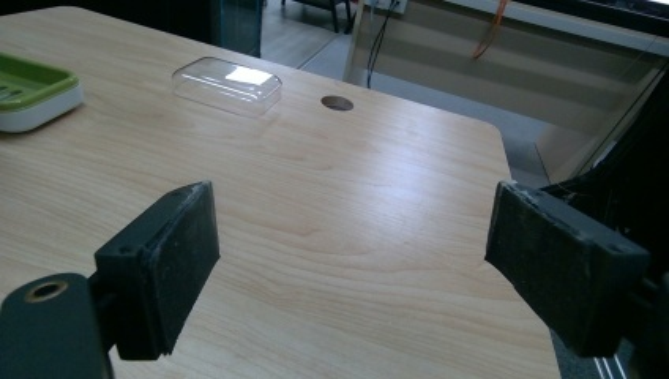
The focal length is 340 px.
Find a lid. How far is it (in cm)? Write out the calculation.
Location: (227, 86)
Edge pixels: (175, 71), (277, 100)
Size in the image = √((277 − 175)² + (100 − 71)²) = 106 px
Physical size ≈ 13.0 cm
Distance = focal length × physical size / size in the image = 340 × 13.0 / 106 = 41.7 cm
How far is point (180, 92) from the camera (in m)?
0.44
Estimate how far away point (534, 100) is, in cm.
157.0
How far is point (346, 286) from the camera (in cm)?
25.2
